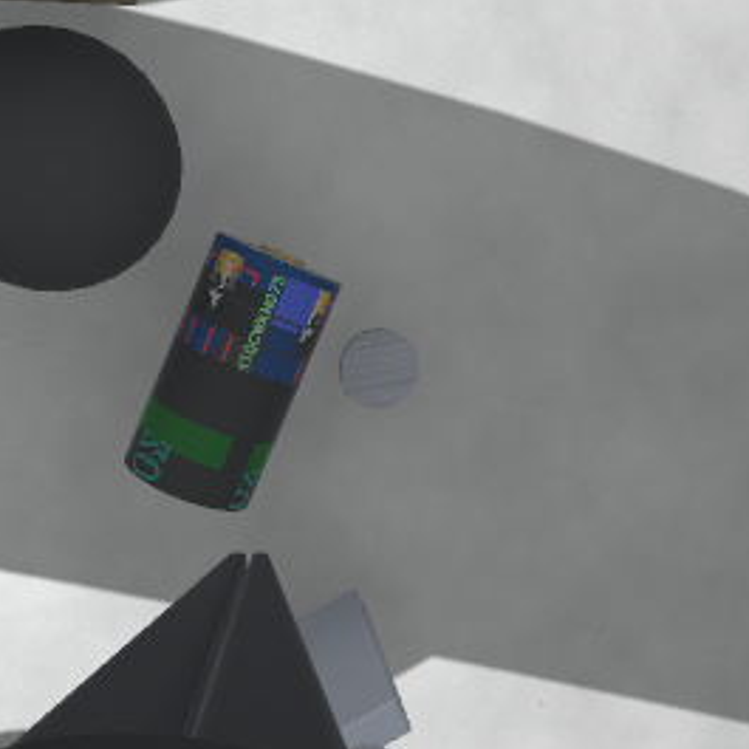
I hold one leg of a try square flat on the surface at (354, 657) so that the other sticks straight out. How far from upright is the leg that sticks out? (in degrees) ~90 deg
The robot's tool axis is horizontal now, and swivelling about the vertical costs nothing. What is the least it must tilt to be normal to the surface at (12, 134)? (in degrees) ~81 deg
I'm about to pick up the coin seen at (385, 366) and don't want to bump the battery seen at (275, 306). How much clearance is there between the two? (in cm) ~1.4 centimetres
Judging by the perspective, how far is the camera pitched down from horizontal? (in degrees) ~76 deg
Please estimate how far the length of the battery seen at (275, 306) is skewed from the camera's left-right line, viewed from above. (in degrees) ~66 deg
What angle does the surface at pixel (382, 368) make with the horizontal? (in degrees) ~0 deg
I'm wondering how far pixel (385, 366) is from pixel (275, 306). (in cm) ~4.8 centimetres
